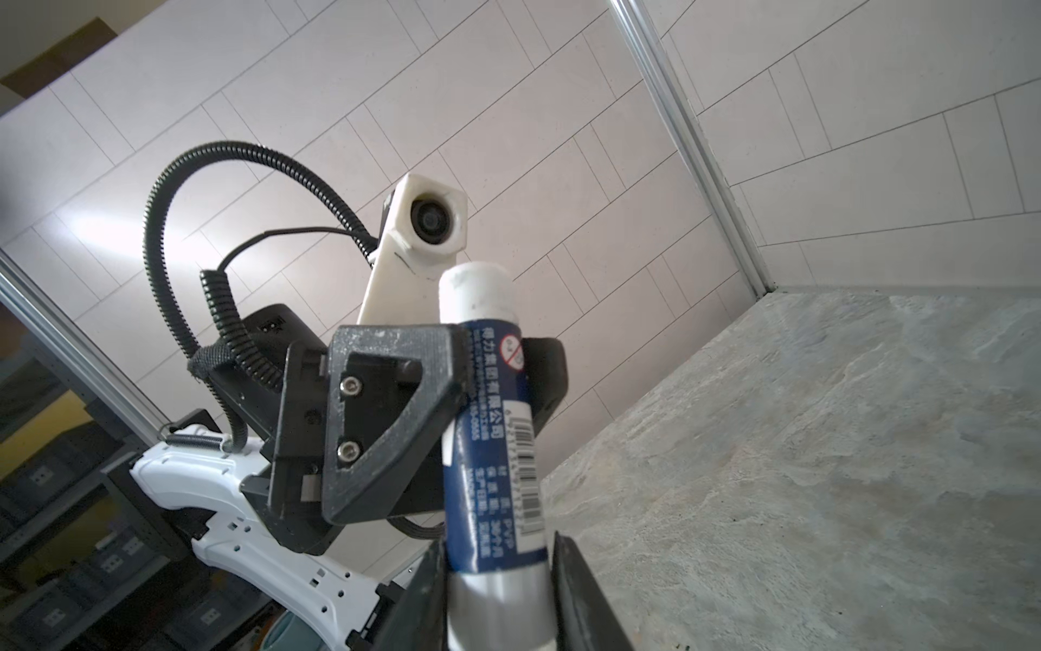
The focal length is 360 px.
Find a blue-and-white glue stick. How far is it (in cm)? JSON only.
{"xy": [500, 586], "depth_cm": 8.0}
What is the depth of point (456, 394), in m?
0.087
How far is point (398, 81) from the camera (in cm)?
61.8
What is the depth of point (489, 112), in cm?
64.2
